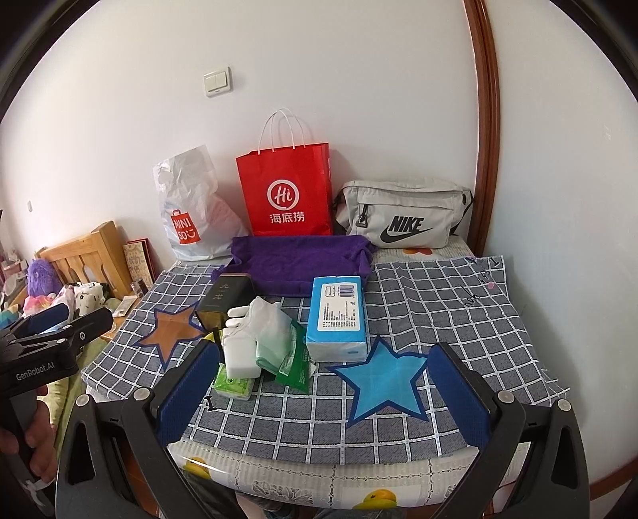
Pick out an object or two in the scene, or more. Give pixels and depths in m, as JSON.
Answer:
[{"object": "blue star", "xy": [383, 383], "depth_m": 0.331}]

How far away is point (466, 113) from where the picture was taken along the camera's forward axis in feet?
1.778

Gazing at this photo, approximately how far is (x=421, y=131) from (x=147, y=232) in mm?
1084

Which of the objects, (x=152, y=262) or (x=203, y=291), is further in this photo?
(x=152, y=262)

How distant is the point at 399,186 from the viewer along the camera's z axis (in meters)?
0.597

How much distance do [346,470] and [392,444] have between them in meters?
0.069

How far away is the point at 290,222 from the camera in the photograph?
65.8 cm

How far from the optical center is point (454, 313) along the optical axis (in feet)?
1.393

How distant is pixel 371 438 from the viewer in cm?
26.3

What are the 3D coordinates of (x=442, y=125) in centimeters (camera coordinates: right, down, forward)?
(35.4, -43.5, 57.8)

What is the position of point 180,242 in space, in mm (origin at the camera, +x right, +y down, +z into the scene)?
(-417, -85, 627)

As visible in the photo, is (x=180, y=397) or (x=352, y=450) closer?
(x=180, y=397)

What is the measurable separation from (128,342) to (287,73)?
801 mm

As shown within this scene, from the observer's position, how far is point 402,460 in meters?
0.232

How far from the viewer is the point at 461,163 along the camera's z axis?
0.635 meters

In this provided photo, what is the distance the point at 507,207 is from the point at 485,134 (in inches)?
9.05

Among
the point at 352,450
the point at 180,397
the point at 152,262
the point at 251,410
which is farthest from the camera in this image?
the point at 152,262

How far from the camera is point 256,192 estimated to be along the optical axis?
61.6cm
